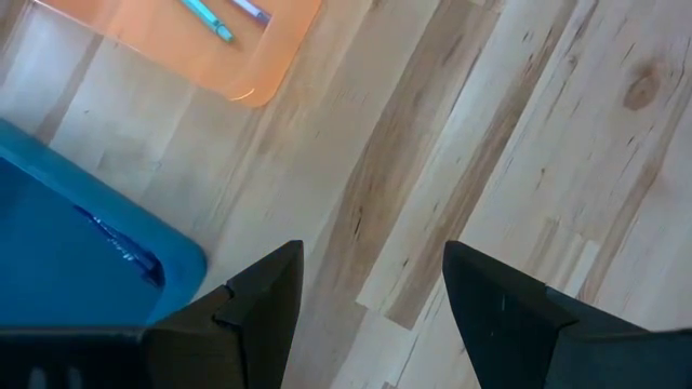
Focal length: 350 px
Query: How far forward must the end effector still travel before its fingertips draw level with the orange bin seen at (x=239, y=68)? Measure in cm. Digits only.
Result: 18.1
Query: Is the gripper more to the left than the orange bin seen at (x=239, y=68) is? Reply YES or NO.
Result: NO
